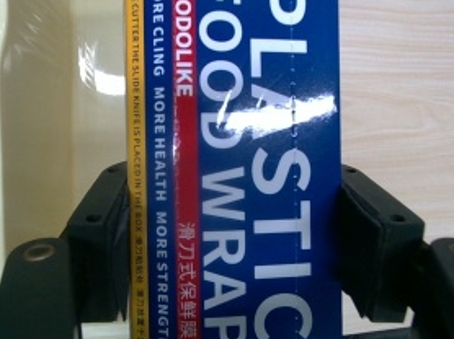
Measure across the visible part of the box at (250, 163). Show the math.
Physical size: about 5.1 cm
Opposite edges: (129, 165), (338, 163)
Size in pixels = sqrt((338 - 129)^2 + (165 - 163)^2) = 209 px
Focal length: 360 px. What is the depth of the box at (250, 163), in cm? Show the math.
Distance from the camera = focal length * physical size / size in pixels = 360 * 5.1 / 209 = 8.8 cm
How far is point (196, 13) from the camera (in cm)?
8.4
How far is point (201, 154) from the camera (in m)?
0.085
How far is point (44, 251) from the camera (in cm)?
6.6
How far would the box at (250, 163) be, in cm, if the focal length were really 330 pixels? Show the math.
Distance from the camera = focal length * physical size / size in pixels = 330 * 5.1 / 209 = 8.1 cm
